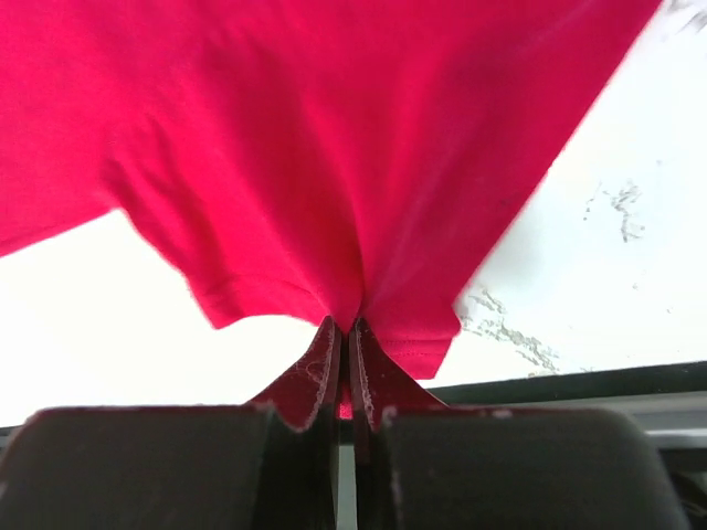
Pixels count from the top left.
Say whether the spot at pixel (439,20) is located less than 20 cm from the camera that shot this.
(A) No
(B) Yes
(B)
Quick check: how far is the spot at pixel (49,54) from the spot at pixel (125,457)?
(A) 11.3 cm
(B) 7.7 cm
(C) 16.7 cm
(C)
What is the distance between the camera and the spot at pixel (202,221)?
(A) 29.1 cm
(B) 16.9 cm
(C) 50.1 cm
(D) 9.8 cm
(B)
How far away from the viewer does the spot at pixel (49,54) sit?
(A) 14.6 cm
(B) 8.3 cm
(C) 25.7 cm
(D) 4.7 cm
(A)
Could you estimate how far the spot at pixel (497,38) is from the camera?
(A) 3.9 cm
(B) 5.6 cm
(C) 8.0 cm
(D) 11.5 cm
(D)
